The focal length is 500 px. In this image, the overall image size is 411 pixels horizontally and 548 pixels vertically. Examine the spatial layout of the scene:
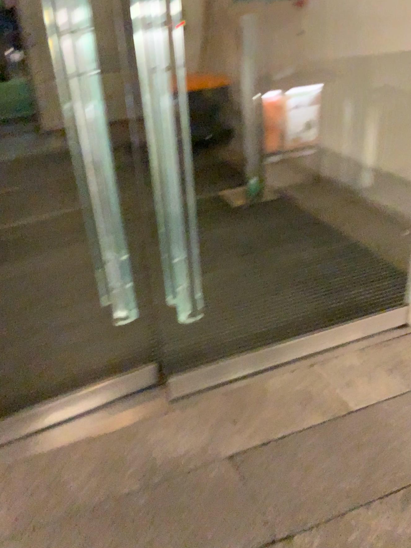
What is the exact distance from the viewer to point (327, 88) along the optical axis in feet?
12.7

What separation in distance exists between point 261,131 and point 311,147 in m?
0.69

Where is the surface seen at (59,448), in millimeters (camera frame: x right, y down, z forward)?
(-565, 672, 1948)

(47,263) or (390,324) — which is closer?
(390,324)

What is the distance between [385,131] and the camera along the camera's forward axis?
335 cm

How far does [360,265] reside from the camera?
10.1 ft

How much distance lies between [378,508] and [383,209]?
244 cm

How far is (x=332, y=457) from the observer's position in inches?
71.9

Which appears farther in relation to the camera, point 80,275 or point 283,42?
point 283,42

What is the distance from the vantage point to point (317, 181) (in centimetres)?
440

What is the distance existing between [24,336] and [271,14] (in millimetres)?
3416

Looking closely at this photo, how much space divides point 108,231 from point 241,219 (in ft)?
6.91

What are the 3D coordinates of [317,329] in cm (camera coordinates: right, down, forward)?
(57, 28, 254)

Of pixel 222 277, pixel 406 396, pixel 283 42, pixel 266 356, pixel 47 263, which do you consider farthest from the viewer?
pixel 283 42

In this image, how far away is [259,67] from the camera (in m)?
4.66

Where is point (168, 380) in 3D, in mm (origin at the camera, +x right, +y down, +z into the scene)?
(-159, 459, 2170)

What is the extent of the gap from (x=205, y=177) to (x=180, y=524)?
11.5 feet

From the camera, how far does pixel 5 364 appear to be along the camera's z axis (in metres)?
2.44

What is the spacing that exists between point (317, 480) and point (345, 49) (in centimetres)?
300

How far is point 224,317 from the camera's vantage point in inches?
106

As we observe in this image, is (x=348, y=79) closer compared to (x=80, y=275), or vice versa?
(x=80, y=275)

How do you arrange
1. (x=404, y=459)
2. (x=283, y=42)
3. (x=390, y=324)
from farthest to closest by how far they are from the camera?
(x=283, y=42), (x=390, y=324), (x=404, y=459)

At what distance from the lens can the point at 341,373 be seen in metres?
2.22
